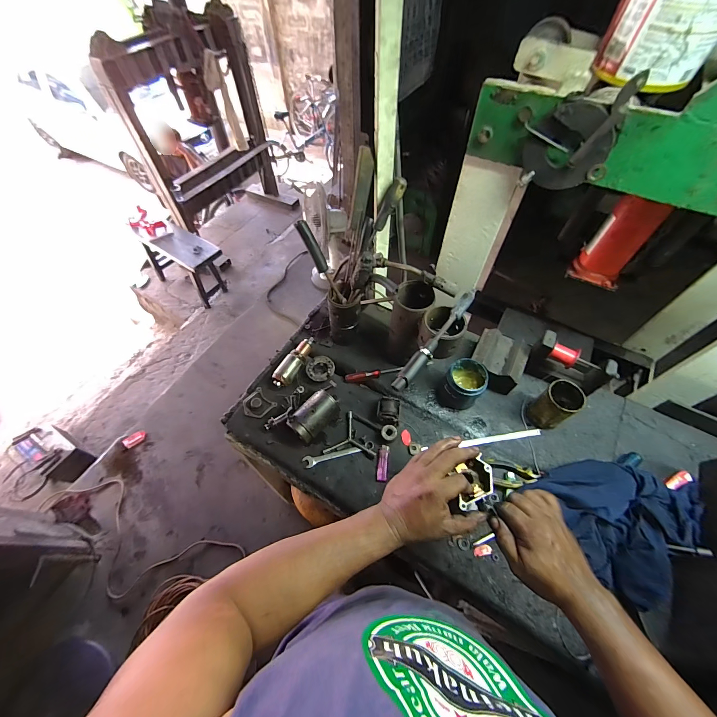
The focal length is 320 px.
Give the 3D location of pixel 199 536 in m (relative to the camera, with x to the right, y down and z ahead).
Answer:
(-0.702, 0.786, 1.401)

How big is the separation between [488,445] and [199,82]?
2.753 metres

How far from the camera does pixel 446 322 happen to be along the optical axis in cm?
64.4

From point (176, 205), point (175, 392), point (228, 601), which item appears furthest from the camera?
point (176, 205)

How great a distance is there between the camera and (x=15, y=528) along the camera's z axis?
1.082 m

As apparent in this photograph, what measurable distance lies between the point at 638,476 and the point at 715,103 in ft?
2.066

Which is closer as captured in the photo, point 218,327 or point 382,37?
point 382,37

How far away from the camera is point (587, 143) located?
54.6 cm

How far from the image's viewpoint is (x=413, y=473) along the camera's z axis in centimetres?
45.8

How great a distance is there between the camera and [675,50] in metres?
0.494

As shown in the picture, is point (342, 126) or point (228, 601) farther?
point (342, 126)

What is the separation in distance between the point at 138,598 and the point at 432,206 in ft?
7.938

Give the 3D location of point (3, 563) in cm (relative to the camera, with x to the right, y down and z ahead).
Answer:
(-112.7, 65.0, 100.6)

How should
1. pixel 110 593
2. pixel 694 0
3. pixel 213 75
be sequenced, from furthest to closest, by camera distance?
pixel 213 75 > pixel 110 593 > pixel 694 0

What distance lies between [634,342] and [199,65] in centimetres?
283.1

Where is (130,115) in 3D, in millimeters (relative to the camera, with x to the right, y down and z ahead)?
(-1327, -1416, 1842)

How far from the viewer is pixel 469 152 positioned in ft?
2.205

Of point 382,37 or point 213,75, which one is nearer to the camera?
point 382,37

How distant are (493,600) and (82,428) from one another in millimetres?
2395

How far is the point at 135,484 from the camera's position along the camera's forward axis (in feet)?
4.959

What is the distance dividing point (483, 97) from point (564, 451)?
756 millimetres

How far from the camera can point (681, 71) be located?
516mm

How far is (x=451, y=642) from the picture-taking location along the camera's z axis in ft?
1.060
